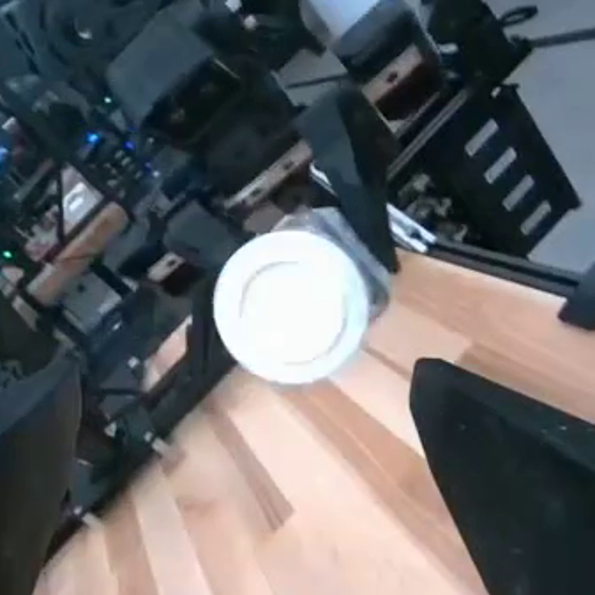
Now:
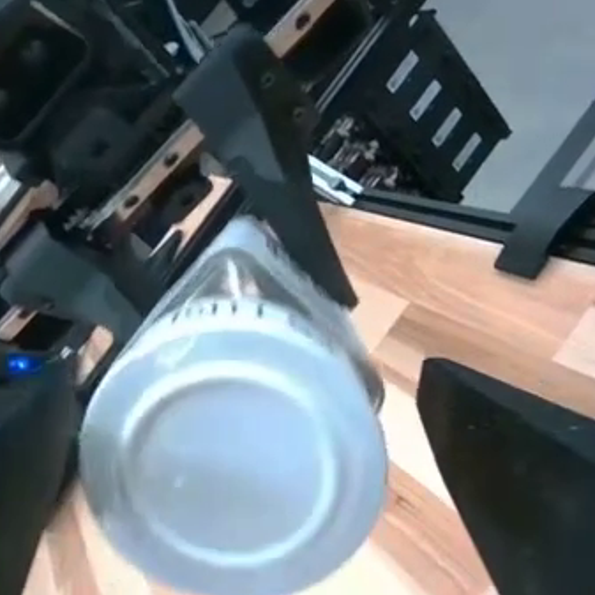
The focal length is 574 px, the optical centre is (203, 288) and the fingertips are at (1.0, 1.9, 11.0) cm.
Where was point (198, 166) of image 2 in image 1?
[307, 175]
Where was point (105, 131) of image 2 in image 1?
[245, 142]
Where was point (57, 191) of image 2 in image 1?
[206, 179]
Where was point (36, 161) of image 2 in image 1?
[195, 158]
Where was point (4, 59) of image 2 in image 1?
[189, 92]
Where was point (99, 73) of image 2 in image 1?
[246, 104]
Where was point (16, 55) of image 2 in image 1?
[197, 90]
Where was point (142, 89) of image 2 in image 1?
[272, 116]
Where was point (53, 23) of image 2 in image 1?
[224, 71]
